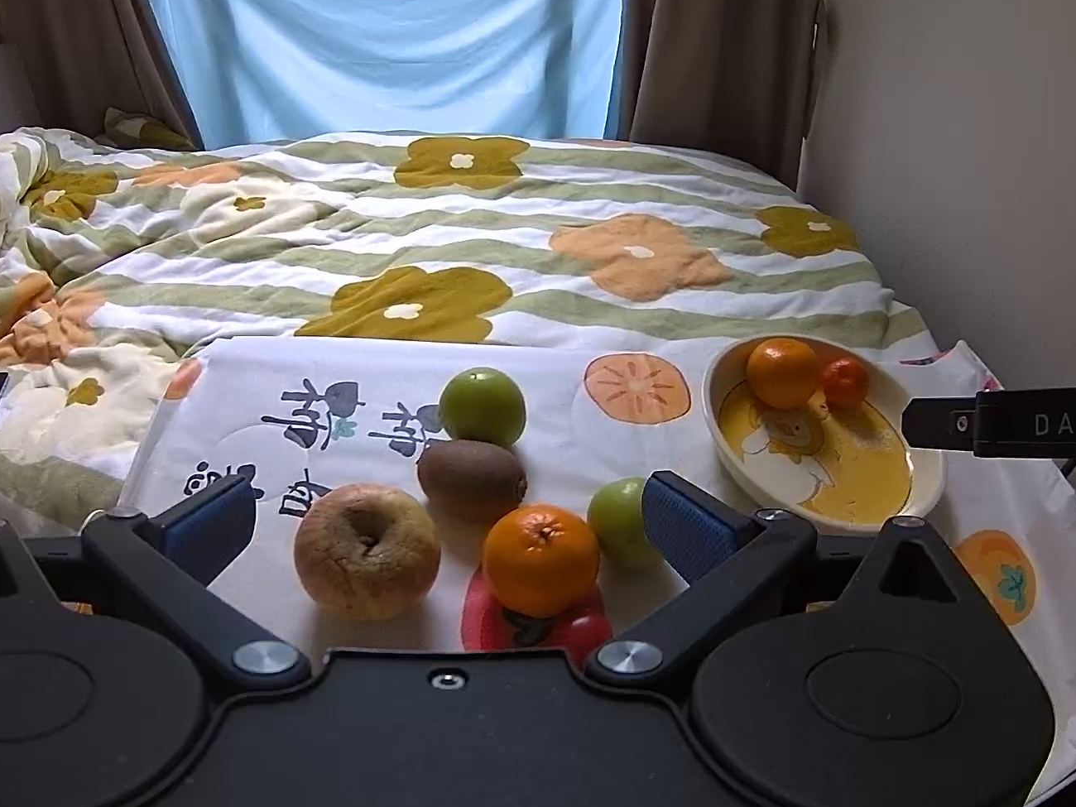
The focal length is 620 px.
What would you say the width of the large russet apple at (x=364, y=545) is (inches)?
Around 2.8 in
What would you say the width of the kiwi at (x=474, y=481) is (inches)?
Around 1.8 in
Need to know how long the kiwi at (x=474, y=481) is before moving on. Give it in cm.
Around 6.5 cm
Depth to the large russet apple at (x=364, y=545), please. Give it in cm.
Around 28.1 cm
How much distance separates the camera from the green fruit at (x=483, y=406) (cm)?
Around 38.1 cm
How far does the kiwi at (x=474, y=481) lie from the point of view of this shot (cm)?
Around 34.5 cm
